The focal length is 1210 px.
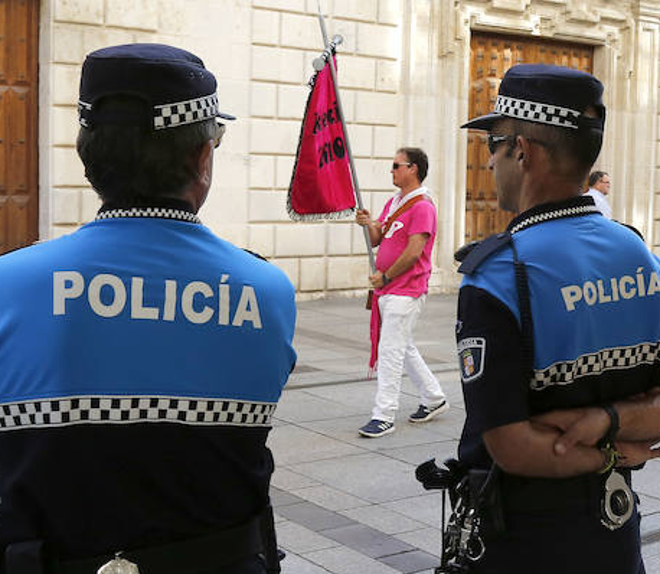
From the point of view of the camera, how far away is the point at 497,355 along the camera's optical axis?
241cm

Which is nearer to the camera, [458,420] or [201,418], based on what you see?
[201,418]

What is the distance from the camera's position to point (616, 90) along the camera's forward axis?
18602 mm

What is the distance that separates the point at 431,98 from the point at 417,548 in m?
11.2

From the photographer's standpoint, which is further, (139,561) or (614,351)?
(614,351)

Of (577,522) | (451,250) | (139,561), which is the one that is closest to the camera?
(139,561)

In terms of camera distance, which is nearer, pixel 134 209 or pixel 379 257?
pixel 134 209

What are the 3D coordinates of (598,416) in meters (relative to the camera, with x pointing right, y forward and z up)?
(0.55, 2.45, -0.26)

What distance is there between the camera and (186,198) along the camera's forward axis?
2.16m

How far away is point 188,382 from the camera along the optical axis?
6.76ft

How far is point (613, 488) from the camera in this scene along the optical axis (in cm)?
251

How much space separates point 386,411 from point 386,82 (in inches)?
337

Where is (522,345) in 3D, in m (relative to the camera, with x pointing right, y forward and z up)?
(0.39, 2.42, -0.12)

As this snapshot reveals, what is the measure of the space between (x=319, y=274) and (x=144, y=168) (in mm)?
13146

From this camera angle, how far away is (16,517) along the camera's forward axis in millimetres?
2030

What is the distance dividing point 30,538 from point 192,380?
0.36 metres

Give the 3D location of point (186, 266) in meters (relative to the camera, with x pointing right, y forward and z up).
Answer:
(-0.24, 2.09, 0.04)

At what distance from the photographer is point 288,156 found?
14830mm

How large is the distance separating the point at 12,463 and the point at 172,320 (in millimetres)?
347

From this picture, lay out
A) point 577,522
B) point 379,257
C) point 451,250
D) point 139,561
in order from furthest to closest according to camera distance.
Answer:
point 451,250
point 379,257
point 577,522
point 139,561

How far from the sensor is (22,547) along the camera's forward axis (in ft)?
6.53

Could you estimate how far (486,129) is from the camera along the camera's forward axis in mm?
2665

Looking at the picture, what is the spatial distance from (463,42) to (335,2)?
7.04 feet
